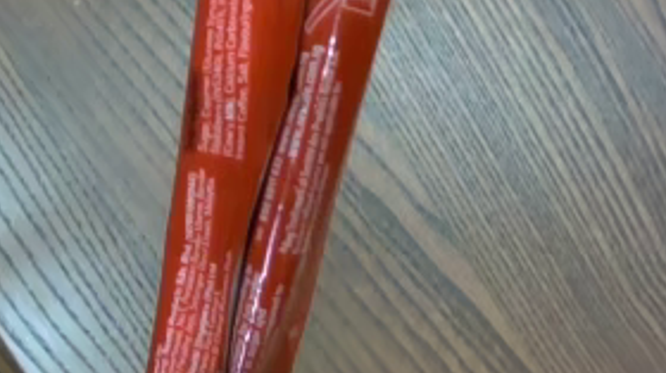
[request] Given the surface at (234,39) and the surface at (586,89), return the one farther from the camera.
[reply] the surface at (586,89)
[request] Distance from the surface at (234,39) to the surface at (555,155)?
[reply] 26.7 centimetres
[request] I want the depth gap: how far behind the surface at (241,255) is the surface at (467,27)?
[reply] 23.6 centimetres
